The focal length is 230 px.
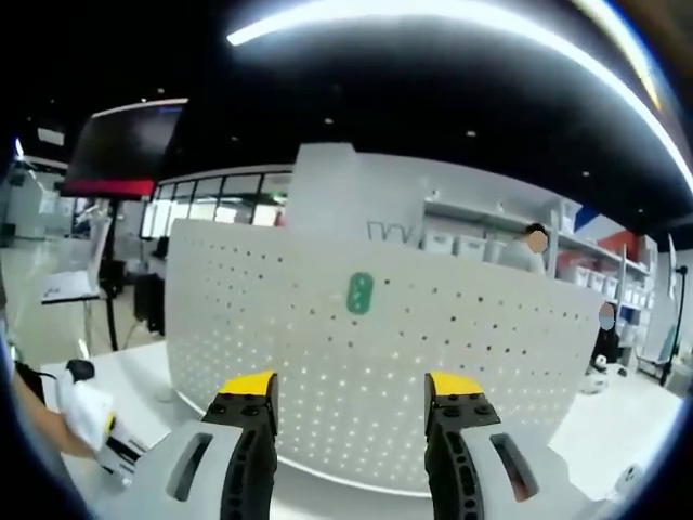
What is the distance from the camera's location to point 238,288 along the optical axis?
0.283 m

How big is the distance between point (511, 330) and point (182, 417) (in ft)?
1.799

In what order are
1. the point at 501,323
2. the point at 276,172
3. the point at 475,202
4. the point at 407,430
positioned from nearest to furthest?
the point at 501,323 < the point at 407,430 < the point at 475,202 < the point at 276,172

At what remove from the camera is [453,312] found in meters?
0.219

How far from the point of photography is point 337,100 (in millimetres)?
1914

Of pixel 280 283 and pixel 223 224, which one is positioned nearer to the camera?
pixel 280 283

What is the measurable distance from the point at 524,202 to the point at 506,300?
3010 millimetres

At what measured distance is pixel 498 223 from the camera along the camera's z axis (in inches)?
81.42

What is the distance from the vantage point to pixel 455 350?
0.714 feet

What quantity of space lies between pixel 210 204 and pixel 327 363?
4990 mm

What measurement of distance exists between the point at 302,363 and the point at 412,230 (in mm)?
2546

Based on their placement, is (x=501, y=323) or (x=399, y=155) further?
(x=399, y=155)

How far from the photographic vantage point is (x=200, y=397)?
0.314 meters

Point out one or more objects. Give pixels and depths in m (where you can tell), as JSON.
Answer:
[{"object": "green mounting plate", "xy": [360, 293], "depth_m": 0.243}, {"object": "white glove", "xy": [85, 417]}, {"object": "pegboard", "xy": [434, 325], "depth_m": 0.224}]

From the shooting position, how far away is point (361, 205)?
277.1 centimetres

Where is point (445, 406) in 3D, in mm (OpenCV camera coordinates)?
(37, 54, 72)

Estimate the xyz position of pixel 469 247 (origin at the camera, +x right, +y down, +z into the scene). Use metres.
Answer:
(1.089, -0.184, 1.901)

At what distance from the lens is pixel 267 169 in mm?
3707
